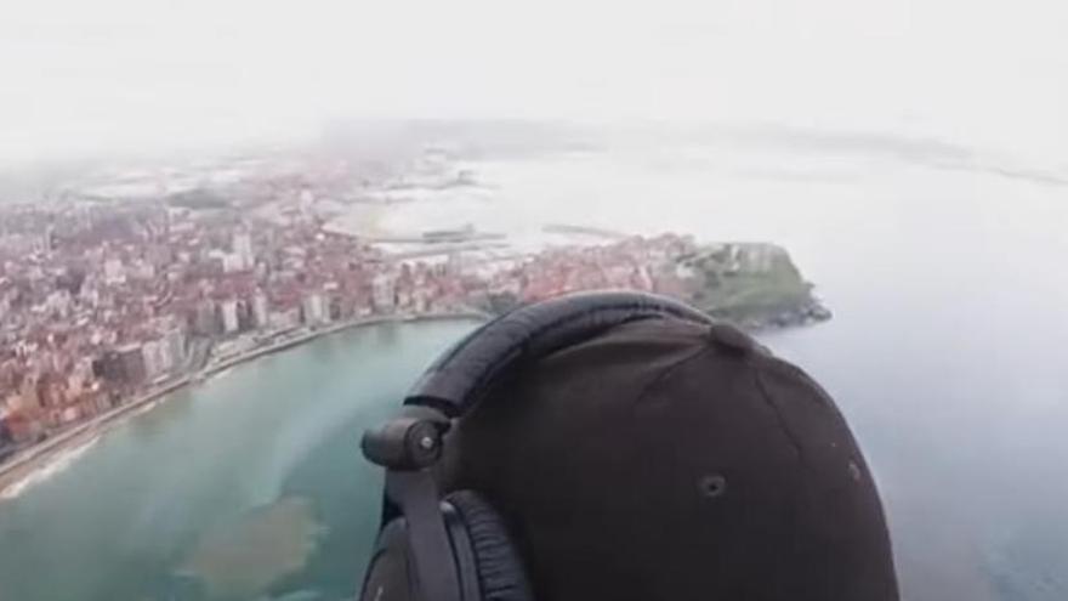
1. Would the black plastic bracket at [407, 440] make it through a 10 millimeters-wide passage?
Nope
2. Looking at this picture, how long is the black plastic bracket at [407, 440], in millimetres?
39
